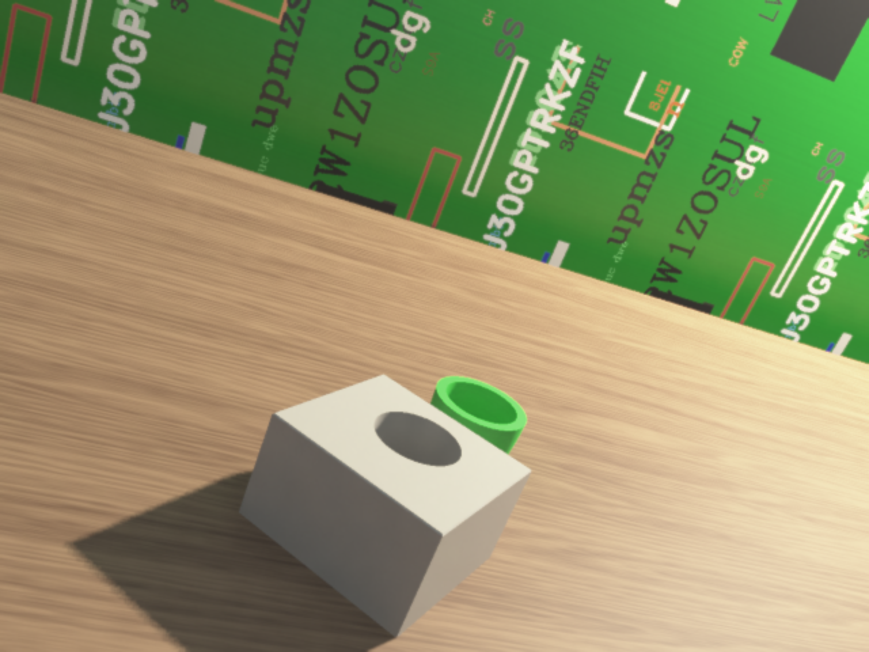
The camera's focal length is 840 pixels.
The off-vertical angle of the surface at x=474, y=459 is 90 degrees.
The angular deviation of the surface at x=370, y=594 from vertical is 0 degrees.
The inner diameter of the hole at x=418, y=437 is 3.1 cm.
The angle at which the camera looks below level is 21 degrees.
